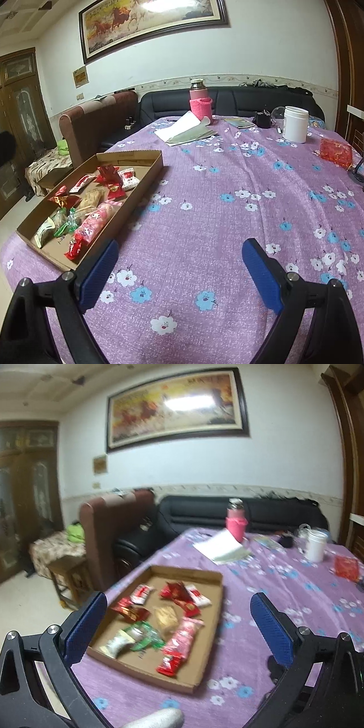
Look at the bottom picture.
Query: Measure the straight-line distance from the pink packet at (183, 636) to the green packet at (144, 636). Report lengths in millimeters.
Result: ~68 mm
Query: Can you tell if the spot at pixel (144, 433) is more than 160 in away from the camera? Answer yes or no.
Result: No
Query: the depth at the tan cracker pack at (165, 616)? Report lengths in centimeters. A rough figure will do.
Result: Around 31 cm.
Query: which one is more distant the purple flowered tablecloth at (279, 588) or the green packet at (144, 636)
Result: I'd go with the purple flowered tablecloth.
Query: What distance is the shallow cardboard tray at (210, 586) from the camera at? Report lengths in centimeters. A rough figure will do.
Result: Somewhere near 44 cm.
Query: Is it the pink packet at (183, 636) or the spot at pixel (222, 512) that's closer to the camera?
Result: The pink packet at (183, 636), by the look of it.
